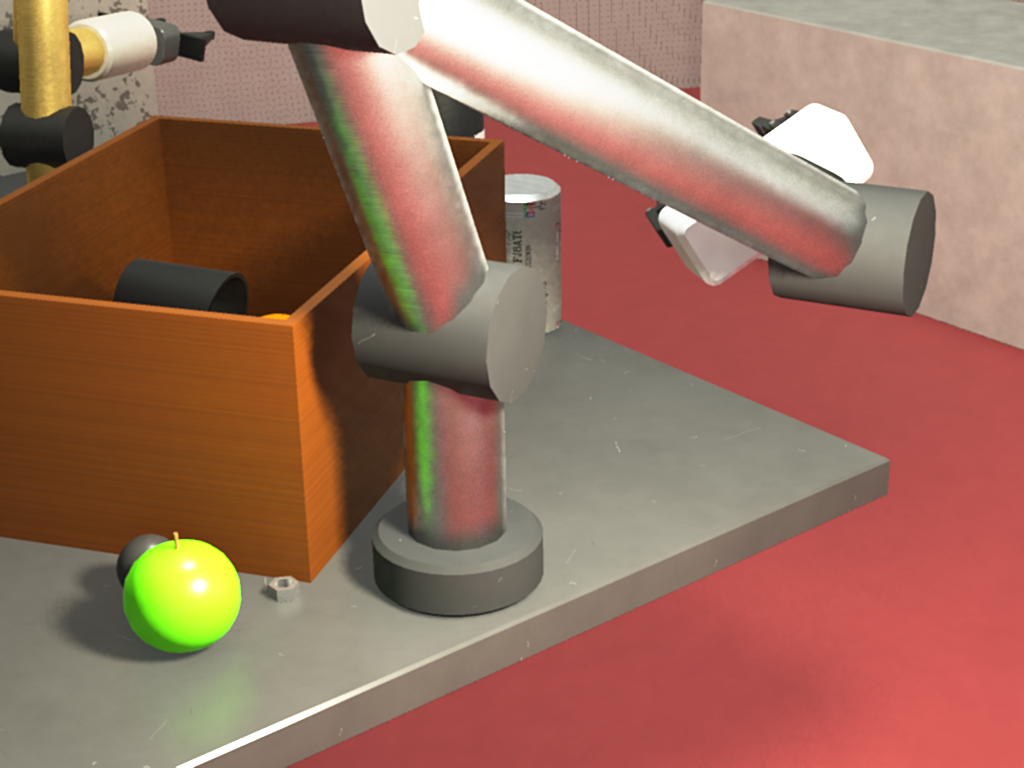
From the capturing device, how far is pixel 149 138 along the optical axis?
144.8 centimetres

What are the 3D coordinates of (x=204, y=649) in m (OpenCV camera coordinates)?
(-0.177, 0.153, 1.036)

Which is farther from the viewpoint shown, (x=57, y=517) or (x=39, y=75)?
(x=39, y=75)

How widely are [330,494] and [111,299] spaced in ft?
1.263

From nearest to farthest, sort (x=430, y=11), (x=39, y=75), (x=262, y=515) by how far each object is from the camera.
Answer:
(x=430, y=11)
(x=262, y=515)
(x=39, y=75)

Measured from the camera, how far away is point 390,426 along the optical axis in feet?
3.969

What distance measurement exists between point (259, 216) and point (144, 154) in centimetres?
10.4

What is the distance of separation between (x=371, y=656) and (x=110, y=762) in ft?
0.533

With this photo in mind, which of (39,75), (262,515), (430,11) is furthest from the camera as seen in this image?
(39,75)

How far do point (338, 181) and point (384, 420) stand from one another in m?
0.304

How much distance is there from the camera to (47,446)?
44.27 inches

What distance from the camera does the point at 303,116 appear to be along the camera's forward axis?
455.0 centimetres

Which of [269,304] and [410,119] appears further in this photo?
[269,304]

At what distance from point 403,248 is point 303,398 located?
150 mm

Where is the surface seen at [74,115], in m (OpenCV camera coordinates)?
(-0.360, -0.221, 1.479)

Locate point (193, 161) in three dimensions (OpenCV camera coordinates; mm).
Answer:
(-260, -182, 1466)

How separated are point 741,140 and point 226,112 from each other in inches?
142.13

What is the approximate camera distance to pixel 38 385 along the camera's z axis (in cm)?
110.8

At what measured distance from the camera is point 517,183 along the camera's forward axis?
4.728 feet

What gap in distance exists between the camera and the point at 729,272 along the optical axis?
1.275m

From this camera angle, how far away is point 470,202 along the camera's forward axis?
1.322m

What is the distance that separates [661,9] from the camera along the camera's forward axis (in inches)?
185.22
